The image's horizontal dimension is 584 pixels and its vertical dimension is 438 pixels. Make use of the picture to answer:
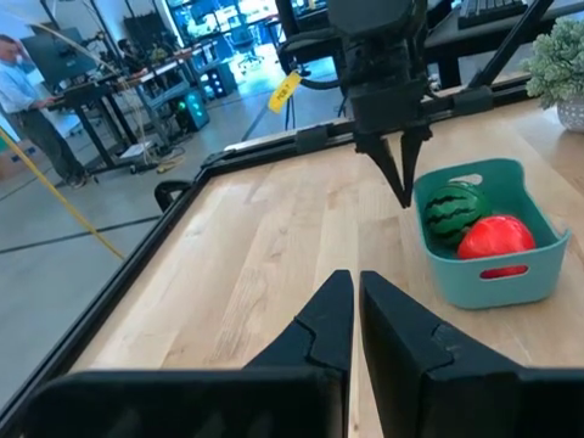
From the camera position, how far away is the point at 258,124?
13.193 ft

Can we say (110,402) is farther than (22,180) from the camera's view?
No

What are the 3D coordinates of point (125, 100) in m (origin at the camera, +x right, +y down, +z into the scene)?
(-1.833, -1.318, 4.517)

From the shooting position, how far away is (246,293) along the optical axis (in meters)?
0.42

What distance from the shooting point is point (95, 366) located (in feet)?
1.31

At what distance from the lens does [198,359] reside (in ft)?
1.19

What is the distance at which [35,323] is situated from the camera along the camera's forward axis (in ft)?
7.45

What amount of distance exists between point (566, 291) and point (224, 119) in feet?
16.77

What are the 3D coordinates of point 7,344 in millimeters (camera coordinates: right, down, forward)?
(-1487, 662, 2163)

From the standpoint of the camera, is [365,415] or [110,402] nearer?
[110,402]

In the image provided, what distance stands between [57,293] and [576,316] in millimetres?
2783

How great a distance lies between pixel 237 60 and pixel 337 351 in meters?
5.37

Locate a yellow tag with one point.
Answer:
(284, 89)

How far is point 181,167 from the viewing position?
3.93m

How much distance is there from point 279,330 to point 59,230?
3.70 metres

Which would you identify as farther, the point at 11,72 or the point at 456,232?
the point at 11,72

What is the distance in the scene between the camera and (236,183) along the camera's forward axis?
0.72 meters

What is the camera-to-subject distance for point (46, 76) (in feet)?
12.24
